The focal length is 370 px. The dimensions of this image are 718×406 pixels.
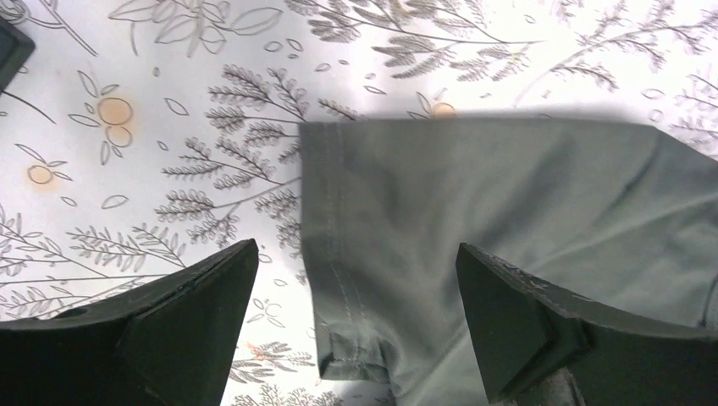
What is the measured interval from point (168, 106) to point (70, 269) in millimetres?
89

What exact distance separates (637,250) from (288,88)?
0.671 ft

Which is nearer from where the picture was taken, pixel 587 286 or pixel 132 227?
pixel 132 227

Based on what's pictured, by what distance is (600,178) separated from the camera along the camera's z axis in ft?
0.563

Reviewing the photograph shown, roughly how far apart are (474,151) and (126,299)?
146 millimetres

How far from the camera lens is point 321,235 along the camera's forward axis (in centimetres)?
17.2

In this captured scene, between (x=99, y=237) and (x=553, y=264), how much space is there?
22.2 cm

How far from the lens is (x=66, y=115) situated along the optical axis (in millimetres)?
145

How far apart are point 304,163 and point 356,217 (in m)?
0.035

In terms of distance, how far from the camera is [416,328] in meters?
0.188

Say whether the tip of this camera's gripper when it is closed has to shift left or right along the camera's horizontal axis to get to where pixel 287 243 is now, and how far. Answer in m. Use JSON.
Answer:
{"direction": "left", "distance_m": 0.033}

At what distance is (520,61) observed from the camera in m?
0.161

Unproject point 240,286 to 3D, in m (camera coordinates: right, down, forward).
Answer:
(-0.044, 0.029, 0.132)

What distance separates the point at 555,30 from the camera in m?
0.159

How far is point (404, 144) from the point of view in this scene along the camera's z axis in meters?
0.165

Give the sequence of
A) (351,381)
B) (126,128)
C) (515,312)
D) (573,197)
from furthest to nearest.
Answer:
(351,381) > (573,197) > (126,128) > (515,312)

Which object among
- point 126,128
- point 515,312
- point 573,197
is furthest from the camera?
point 573,197

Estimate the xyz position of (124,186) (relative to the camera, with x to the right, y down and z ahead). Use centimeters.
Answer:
(-10.2, -0.9, 15.6)

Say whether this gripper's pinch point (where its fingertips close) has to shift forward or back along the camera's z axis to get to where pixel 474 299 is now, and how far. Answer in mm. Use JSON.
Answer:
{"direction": "back", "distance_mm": 23}

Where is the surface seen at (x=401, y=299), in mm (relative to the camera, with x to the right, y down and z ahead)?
(21, 47, 187)

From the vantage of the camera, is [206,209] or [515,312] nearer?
[515,312]

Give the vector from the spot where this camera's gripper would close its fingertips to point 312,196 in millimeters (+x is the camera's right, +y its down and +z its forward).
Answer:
(-20, -23, 16)

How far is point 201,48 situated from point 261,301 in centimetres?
11.7

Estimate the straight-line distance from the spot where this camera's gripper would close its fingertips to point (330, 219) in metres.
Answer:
0.027

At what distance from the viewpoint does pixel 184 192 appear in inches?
6.29

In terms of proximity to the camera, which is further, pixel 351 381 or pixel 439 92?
pixel 351 381

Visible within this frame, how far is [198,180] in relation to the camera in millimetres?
159
